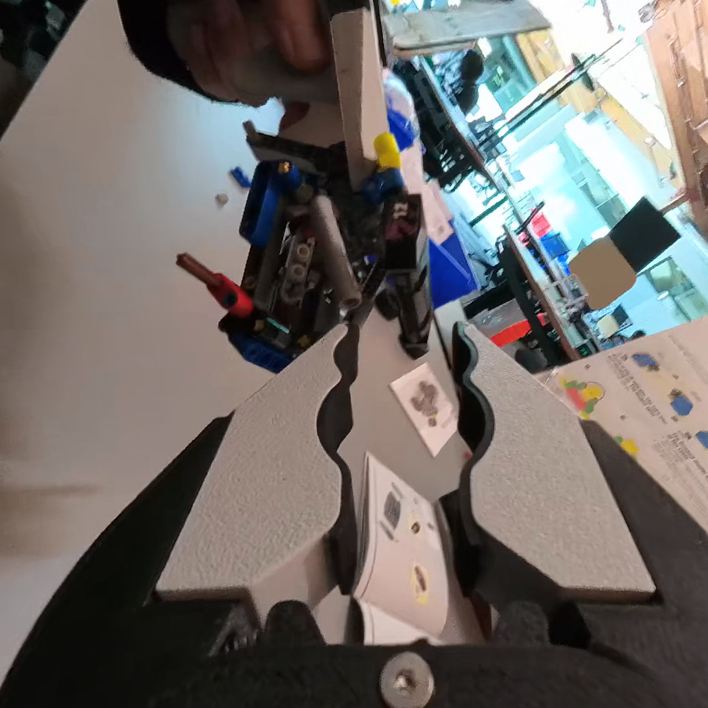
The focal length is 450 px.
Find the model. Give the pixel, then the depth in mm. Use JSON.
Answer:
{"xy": [298, 259], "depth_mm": 154}

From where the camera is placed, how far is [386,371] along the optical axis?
22.04 inches

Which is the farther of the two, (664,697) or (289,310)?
(289,310)

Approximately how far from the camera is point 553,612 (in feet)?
0.20

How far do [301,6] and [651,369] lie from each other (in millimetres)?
597

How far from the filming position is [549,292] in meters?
2.25

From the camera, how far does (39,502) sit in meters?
0.23

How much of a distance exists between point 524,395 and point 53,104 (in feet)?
1.39

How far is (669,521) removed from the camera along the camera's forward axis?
66 mm

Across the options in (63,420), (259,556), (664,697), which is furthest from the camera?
(63,420)

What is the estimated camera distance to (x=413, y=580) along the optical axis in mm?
370

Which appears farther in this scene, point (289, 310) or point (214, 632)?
point (289, 310)

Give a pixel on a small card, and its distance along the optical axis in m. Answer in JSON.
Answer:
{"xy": [426, 405], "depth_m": 0.589}

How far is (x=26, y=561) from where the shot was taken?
211 mm

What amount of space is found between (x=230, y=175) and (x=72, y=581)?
0.51 m

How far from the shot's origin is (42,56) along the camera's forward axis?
129.3 cm

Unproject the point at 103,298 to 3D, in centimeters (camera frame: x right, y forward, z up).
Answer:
(-15.7, 31.4, 3.5)

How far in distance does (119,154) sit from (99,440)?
10.01 inches

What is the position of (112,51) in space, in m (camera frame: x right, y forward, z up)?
(-0.224, 0.473, 0.287)
